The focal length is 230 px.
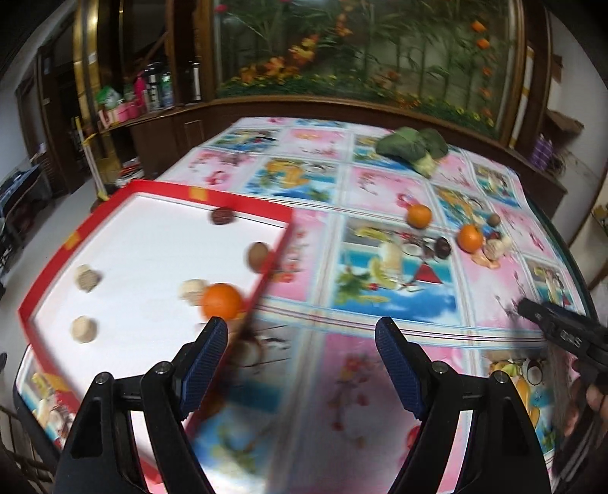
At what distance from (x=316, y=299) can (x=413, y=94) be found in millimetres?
1321

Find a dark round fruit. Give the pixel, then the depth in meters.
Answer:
(221, 216), 0.242 meters

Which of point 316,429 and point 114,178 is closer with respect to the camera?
point 316,429

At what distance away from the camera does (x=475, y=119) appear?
2.908ft

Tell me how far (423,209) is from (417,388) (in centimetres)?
23.5

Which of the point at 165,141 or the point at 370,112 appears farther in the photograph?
the point at 165,141

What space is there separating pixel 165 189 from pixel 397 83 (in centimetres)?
127.5

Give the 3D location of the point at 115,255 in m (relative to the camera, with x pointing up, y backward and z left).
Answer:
(0.001, -0.206, 0.212)

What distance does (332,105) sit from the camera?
39.97 inches

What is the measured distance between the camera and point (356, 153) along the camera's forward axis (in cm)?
42.0

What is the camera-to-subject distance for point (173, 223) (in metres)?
0.247

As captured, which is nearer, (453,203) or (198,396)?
(198,396)

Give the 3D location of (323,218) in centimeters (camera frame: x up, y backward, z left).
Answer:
(4.4, -26.9, -2.6)

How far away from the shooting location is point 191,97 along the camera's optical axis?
115.6 centimetres

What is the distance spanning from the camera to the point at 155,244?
222mm

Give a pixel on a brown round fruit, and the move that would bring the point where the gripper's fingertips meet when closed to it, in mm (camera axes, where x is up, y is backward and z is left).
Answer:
(258, 257), offset (35, -66, 36)

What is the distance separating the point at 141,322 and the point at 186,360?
0.128m

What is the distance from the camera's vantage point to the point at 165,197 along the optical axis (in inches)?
10.83

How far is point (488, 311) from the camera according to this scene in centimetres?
17.9

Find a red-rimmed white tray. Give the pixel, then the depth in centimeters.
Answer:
(160, 188), 27.0 centimeters
